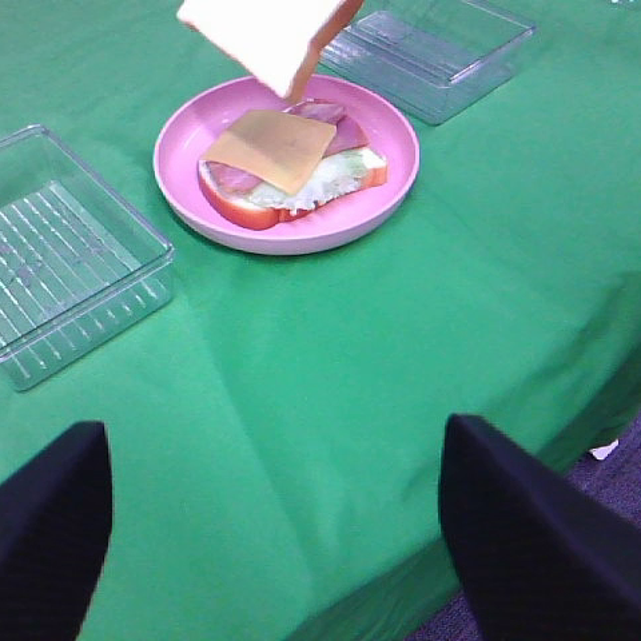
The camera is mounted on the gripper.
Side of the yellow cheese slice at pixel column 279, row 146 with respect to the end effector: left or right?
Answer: right
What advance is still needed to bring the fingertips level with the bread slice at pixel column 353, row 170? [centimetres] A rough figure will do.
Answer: about 41cm
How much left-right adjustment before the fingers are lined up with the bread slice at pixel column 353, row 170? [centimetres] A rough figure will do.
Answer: right: 7cm
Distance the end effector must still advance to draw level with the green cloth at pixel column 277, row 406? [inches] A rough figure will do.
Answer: about 10in
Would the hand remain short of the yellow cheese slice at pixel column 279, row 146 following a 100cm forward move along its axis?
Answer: nope
